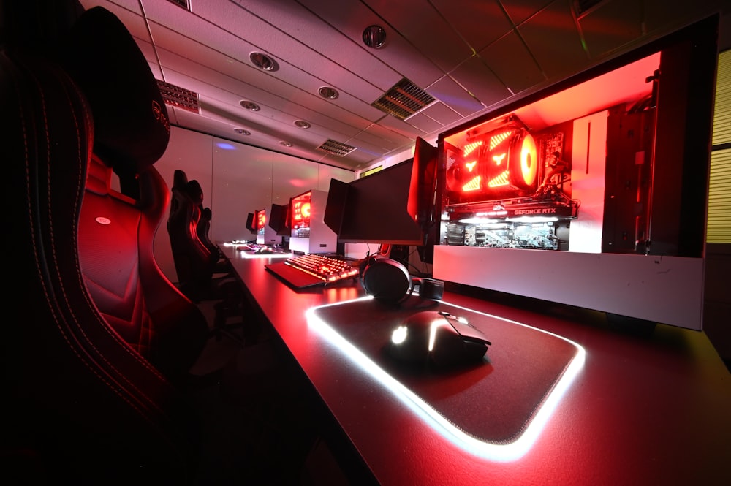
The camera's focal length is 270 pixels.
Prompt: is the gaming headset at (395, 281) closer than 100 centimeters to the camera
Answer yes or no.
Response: Yes

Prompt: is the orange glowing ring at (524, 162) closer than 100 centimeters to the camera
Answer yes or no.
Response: Yes

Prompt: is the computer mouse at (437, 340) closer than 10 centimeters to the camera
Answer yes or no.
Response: No

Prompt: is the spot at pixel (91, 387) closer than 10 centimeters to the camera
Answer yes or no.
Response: No

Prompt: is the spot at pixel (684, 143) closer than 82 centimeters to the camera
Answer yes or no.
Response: Yes

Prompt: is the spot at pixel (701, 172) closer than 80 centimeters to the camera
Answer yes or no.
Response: Yes

